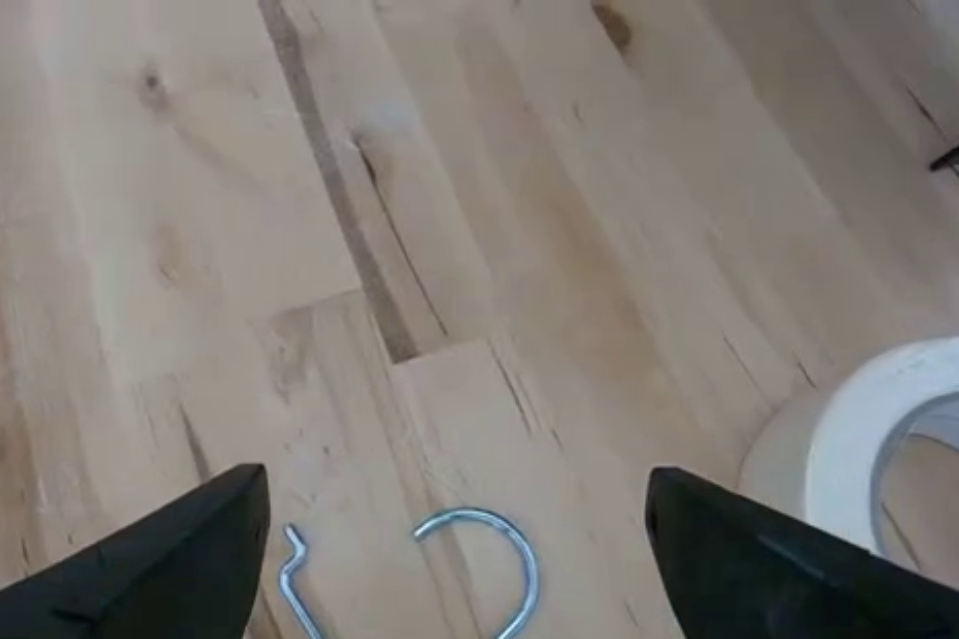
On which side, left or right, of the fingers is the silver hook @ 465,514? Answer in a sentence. To grasp the silver hook @ 465,514, the jaws have to slide right.
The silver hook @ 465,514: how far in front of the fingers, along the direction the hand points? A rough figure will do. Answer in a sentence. Only counting the approach direction, the silver hook @ 465,514 is forward of the fingertip plane by 3 inches.
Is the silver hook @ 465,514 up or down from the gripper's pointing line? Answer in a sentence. To aim directly at the silver hook @ 465,514, the end effector must shift, in its own frame, down.
